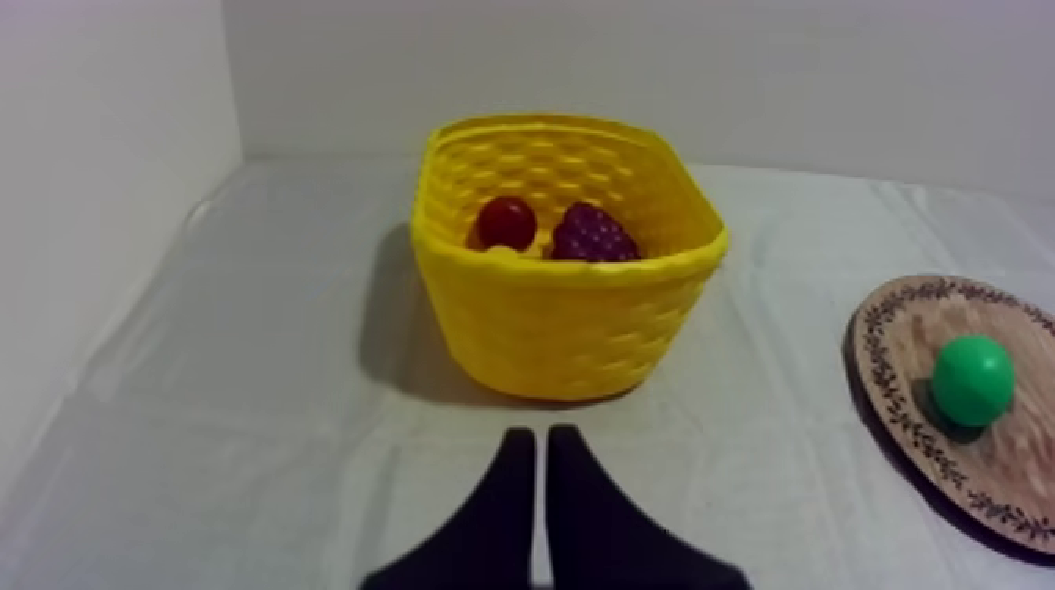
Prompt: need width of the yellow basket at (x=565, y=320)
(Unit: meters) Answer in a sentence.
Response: To fit around the yellow basket at (x=565, y=320), the fingers should spread 0.169 meters.

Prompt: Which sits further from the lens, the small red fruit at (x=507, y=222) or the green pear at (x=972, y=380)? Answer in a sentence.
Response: Given the green pear at (x=972, y=380) and the small red fruit at (x=507, y=222), the farther one from the lens is the small red fruit.

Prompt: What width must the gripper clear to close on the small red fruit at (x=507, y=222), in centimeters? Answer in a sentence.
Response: To grasp the small red fruit at (x=507, y=222), the gripper must open about 4.9 centimeters.

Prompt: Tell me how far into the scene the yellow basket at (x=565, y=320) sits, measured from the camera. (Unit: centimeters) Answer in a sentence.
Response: In camera coordinates, the yellow basket at (x=565, y=320) has a depth of 32.3 centimeters.

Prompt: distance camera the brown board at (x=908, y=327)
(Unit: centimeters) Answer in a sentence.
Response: Along the camera's viewing axis, the brown board at (x=908, y=327) is 42.1 centimeters out.

